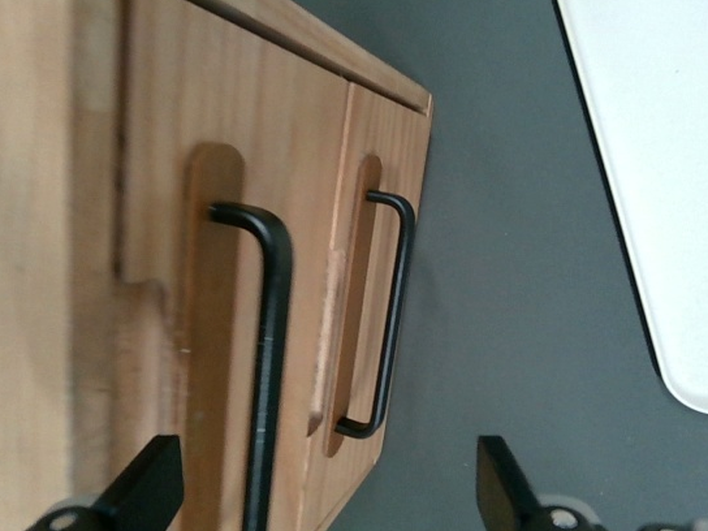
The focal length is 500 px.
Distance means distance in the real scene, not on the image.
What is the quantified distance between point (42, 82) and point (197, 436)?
133mm

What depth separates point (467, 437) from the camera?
0.456 metres

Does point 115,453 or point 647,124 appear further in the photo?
point 647,124

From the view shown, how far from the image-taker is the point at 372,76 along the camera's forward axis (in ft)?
0.973

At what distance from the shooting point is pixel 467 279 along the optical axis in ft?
1.427

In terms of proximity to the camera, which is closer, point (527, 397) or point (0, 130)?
point (0, 130)

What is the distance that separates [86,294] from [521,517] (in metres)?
0.127

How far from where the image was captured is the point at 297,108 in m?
0.229

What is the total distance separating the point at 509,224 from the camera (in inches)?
16.30

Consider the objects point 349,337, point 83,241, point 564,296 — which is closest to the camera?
point 83,241

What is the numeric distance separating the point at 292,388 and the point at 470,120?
0.266 m

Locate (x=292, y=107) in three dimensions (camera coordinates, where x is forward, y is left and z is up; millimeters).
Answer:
(224, 28, 70)

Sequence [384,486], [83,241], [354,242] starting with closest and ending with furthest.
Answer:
[83,241] → [354,242] → [384,486]

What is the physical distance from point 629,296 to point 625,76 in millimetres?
164

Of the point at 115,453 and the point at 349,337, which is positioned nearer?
the point at 115,453

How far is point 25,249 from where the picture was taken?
0.469 feet

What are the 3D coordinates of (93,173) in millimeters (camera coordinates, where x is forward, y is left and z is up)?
(139, 72, 26)

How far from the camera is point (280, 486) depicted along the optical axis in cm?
29.0

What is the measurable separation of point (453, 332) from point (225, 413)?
27.8 cm

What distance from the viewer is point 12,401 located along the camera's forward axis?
0.154 m

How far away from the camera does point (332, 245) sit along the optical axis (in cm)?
29.2

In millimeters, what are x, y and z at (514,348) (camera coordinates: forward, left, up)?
(426, -137, -71)

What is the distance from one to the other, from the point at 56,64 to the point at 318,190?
0.145 m
